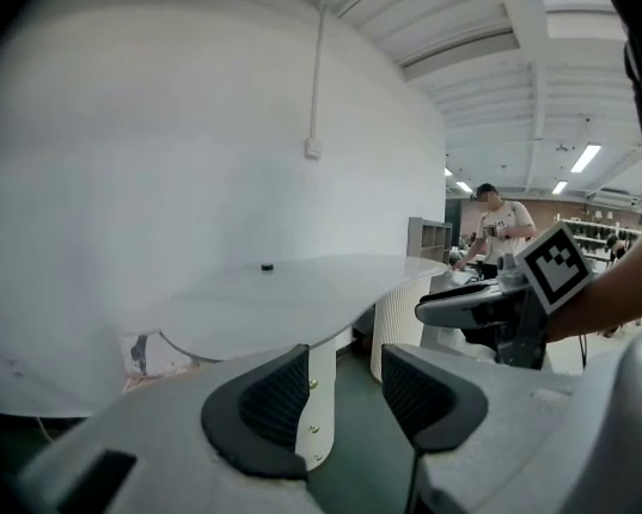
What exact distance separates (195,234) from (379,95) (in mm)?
1607

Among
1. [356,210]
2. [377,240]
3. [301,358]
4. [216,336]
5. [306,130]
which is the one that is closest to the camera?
[301,358]

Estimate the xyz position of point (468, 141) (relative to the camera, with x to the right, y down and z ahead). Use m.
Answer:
(2.749, -2.274, 2.437)

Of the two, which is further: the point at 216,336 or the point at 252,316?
the point at 252,316

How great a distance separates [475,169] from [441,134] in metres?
3.02

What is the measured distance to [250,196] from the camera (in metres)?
0.77

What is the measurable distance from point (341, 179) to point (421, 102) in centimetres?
172.4

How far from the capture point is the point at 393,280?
592 mm

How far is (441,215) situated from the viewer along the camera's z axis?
205.2 cm

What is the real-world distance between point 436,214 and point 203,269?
2361 millimetres

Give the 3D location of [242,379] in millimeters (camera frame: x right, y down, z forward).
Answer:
(-38, 57, 73)

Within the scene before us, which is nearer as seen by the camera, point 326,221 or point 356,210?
point 326,221

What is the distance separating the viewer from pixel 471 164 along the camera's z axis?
10.913 feet

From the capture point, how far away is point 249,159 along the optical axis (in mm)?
735

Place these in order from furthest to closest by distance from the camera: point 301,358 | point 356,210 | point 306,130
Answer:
point 356,210
point 306,130
point 301,358

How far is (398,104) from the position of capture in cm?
126.8

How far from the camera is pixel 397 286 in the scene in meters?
0.54

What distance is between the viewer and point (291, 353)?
10.1 centimetres

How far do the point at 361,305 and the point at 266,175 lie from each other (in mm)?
715

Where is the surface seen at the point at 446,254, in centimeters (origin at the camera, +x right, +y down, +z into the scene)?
(158.6, -4.1, 196.3)

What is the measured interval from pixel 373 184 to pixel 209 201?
1022 millimetres

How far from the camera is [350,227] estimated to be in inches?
44.63

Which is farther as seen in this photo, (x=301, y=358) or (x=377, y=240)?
(x=377, y=240)
